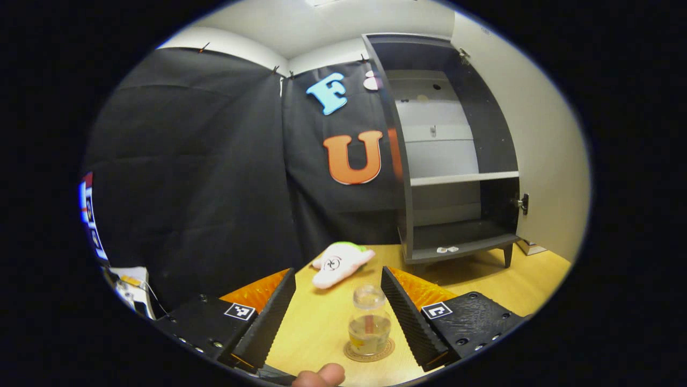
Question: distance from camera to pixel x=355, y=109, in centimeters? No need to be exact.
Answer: Pixel x=355, y=109 is at a depth of 82 centimeters.

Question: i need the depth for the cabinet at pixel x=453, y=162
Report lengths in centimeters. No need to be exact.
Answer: The camera sees the cabinet at pixel x=453, y=162 at a depth of 54 centimeters.

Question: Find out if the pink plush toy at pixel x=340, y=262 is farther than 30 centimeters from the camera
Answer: Yes.

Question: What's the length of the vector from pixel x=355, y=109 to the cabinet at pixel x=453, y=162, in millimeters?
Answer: Pixel x=355, y=109 and the cabinet at pixel x=453, y=162 are 599 millimeters apart.

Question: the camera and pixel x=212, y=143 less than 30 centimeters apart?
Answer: No.

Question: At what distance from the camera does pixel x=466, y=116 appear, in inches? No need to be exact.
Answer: The depth of pixel x=466, y=116 is 20 inches.

